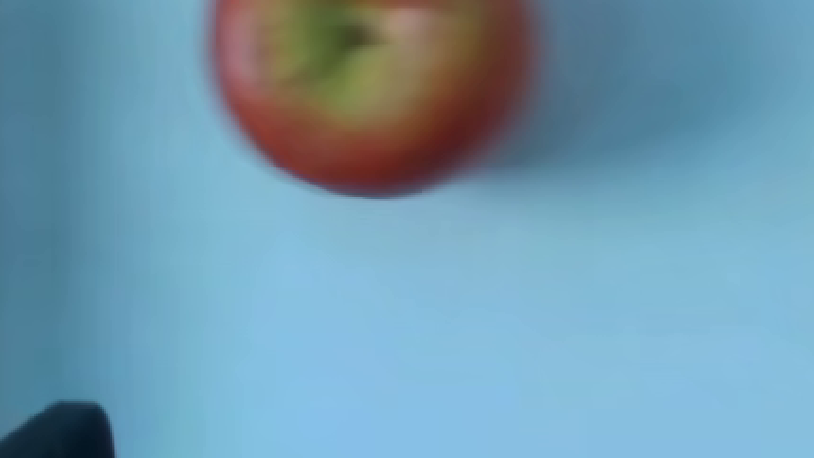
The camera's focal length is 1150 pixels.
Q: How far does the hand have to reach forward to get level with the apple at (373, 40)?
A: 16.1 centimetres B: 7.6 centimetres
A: A: 16.1 centimetres
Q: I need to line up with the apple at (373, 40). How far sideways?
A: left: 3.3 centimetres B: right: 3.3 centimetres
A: A: left: 3.3 centimetres
